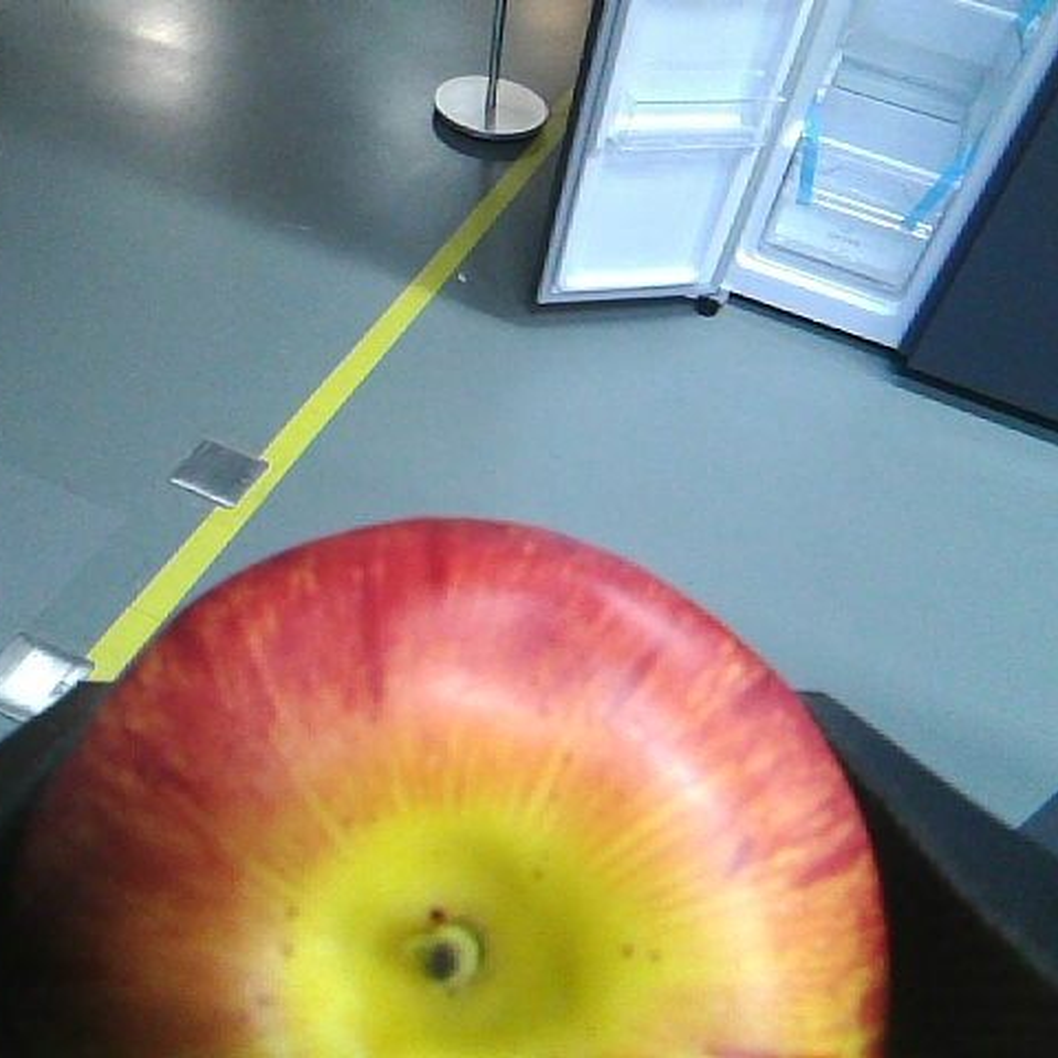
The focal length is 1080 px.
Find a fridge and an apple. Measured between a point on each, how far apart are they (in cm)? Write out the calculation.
Fridge: pixel (792, 155), depth: about 200.2 cm
Apple: pixel (444, 792), depth: about 8.6 cm
Difference in the image plane: about 89.7 cm
Depth difference = 200.2 - 8.6 = 191.6 cm
Total distance = sqrt(difference in the image plane^2 + depth difference^2) = sqrt(89.7^2 + 191.6^2) = 211.6 cm
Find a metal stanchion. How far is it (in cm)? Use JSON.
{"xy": [492, 109], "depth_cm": 259.2}
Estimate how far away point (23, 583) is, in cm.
154.5
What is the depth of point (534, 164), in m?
2.509
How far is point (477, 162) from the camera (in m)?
2.489
